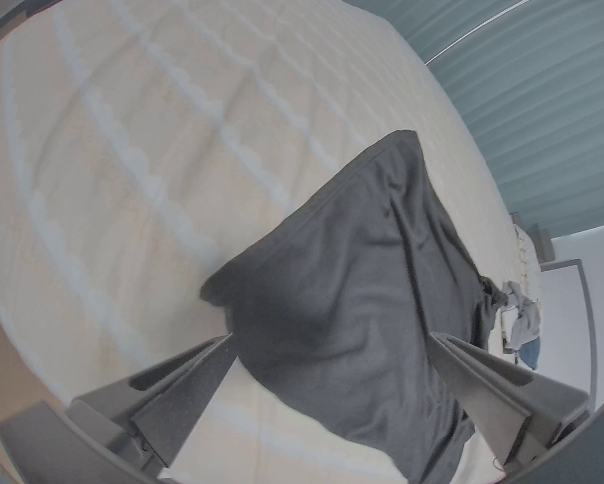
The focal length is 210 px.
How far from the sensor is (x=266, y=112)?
182 millimetres

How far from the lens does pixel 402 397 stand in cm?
18.4

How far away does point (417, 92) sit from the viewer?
0.458 metres

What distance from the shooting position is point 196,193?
5.46 inches

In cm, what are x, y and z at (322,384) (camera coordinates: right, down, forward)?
(1.4, 11.3, 14.5)

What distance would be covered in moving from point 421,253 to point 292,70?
0.949 ft

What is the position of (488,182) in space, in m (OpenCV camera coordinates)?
(0.853, -0.275, 0.707)

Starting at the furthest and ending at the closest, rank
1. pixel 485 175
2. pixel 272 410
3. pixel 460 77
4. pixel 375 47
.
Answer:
pixel 460 77 > pixel 485 175 > pixel 375 47 > pixel 272 410

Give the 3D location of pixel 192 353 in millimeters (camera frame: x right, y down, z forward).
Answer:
(-45, 44, 74)

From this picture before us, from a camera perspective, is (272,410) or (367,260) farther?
(367,260)

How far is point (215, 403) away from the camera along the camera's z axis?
11.3 cm

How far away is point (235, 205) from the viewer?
0.152 meters

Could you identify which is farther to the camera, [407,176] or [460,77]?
[460,77]

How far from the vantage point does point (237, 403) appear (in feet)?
0.390

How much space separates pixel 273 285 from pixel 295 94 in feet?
0.677

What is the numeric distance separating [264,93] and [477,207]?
628mm

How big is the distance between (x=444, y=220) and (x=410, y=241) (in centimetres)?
12.6

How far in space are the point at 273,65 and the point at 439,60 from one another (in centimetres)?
137.8

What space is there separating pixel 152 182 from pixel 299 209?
0.374 feet

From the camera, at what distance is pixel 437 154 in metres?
0.384

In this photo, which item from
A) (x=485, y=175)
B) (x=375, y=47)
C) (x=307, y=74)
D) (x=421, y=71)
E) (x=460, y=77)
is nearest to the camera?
(x=307, y=74)

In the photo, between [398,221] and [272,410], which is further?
[398,221]

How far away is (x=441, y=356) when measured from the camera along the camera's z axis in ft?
0.223
